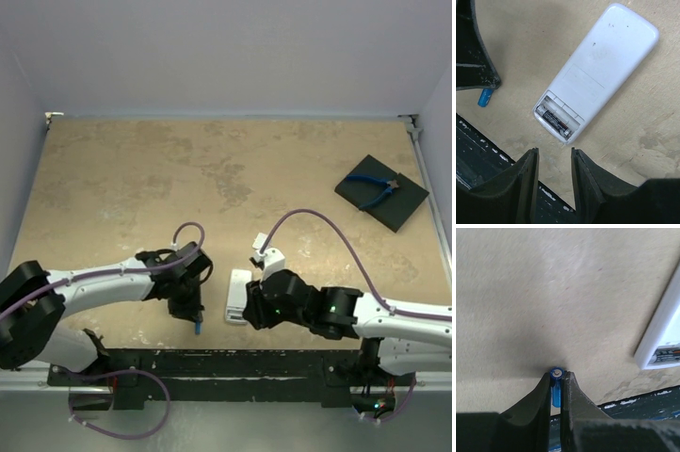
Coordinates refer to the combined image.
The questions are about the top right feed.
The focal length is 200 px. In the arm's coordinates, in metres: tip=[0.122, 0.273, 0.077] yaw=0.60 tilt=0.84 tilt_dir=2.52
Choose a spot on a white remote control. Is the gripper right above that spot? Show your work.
White remote control: pixel (599, 70)
Spot straight below the gripper: (574, 140)
Offset right in the image ≈ 0.024 m
Offset up in the image ≈ 0.065 m
Image right, in the arm's axes = (cos(yaw), sin(yaw)) = (cos(0.60), sin(0.60)) = (0.825, 0.565)
Image up, in the arm's axes = (-sin(yaw), cos(yaw)) = (-0.565, 0.825)
Move = offset right × image right + offset up × image up = 0.024 × (0.825, 0.565) + 0.065 × (-0.565, 0.825) = (-0.017, 0.067) m
Goal = tip + move = (0.122, 0.273) + (-0.017, 0.067) = (0.105, 0.340) m
Length of the move = √((-0.017)² + 0.067²) = 0.069 m
Lined up (within 0.02 m)? 0.069 ≥ 0.02, so no
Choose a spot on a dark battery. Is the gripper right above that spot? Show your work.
Dark battery: pixel (557, 122)
Spot straight below the gripper: (574, 140)
Offset right in the image ≈ -0.019 m
Offset up in the image ≈ 0.017 m
Image right, in the arm's axes = (cos(yaw), sin(yaw)) = (cos(0.60), sin(0.60)) = (0.825, 0.565)
Image up, in the arm's axes = (-sin(yaw), cos(yaw)) = (-0.565, 0.825)
Move = offset right × image right + offset up × image up = -0.019 × (0.825, 0.565) + 0.017 × (-0.565, 0.825) = (-0.025, 0.003) m
Goal = tip + move = (0.122, 0.273) + (-0.025, 0.003) = (0.097, 0.276) m
Length of the move = √((-0.025)² + 0.003²) = 0.025 m
Lined up (within 0.02 m)? 0.025 ≥ 0.02, so no
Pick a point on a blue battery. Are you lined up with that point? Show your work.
Blue battery: pixel (485, 97)
Spot straight below the gripper: (574, 140)
Offset right in the image ≈ -0.112 m
Offset up in the image ≈ 0.044 m
Image right, in the arm's axes = (cos(yaw), sin(yaw)) = (cos(0.60), sin(0.60)) = (0.825, 0.565)
Image up, in the arm's axes = (-sin(yaw), cos(yaw)) = (-0.565, 0.825)
Move = offset right × image right + offset up × image up = -0.112 × (0.825, 0.565) + 0.044 × (-0.565, 0.825) = (-0.117, -0.027) m
Goal = tip + move = (0.122, 0.273) + (-0.117, -0.027) = (0.005, 0.246) m
Length of the move = √((-0.117)² + (-0.027)²) = 0.120 m
Lined up (within 0.02 m)? 0.120 ≥ 0.02, so no
